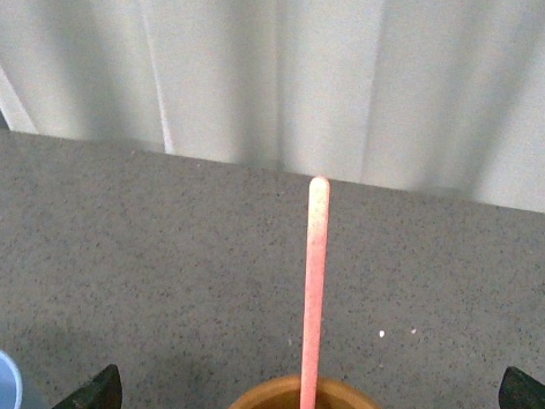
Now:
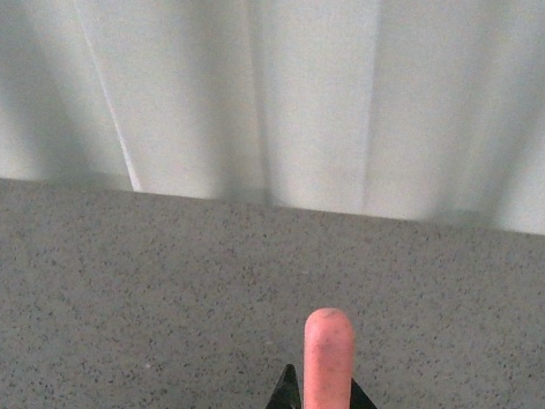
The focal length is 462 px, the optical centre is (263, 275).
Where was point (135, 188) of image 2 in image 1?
[168, 151]
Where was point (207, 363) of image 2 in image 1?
[227, 288]
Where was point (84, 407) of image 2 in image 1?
[127, 314]
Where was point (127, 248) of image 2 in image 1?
[162, 198]
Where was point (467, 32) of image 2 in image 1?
[452, 33]
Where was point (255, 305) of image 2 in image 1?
[268, 247]
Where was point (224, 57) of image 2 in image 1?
[255, 41]
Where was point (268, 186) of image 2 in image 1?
[281, 155]
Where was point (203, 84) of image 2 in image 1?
[236, 63]
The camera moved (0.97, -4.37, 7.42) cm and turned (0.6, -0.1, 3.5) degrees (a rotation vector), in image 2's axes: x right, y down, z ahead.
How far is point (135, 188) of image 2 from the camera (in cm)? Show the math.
In image 1: (168, 151)
Lens distortion: small
With the camera's turn undone = (168, 151) rotated by (-0.6, 0.1, -3.5) degrees = (162, 162)
Disparity in x = 162 - 135 = 27 px
Pixels from centre = 162 - 263 = -101 px
Depth = (focal length * move right - pixels from centre * move ahead) / disparity = (462 * 0.97 - (-101) * 7.42) / 27 = (448.14 - (-749.42)) / 27 = 1197.56 / 27 = 44.4 cm
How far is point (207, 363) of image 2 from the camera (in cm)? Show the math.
In image 1: (227, 288)
Lens distortion: small
With the camera's turn undone = (227, 288) rotated by (-0.6, 0.1, -3.5) degrees = (229, 295)
Disparity in y = 295 - 363 = -68 px
Pixels from centre = 295 - 275 = 20 px
Depth = (focal length * move down - pixels from centre * move ahead) / disparity = (462 * (-4.37) - 20 * 7.42) / (-68) = (-2018.94 - 148.4) / (-68) = -2167.34 / (-68) = 31.9 cm
